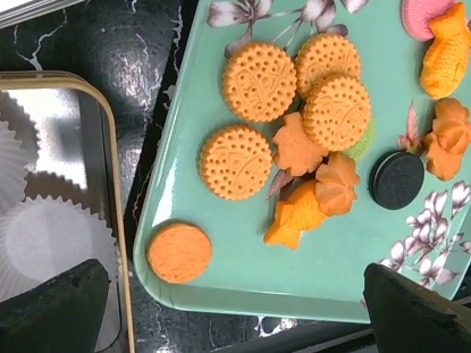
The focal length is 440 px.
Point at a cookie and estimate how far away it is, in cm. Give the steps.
Location: (259, 82)
Edges: (259, 42), (259, 122)
Apparent size = 122 - 42 = 80 px
Physical size ≈ 4.7 cm
Distance from the camera = focal length × physical size / apparent size = 440 × 4.7 / 80 = 25.9 cm
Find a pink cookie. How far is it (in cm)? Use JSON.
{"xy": [428, 0], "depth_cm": 30.0}
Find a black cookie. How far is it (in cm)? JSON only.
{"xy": [397, 179], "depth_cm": 33.7}
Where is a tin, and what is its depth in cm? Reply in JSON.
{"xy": [120, 229], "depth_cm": 22.1}
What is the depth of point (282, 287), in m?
0.345
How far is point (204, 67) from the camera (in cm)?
26.3
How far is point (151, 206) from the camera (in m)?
0.275
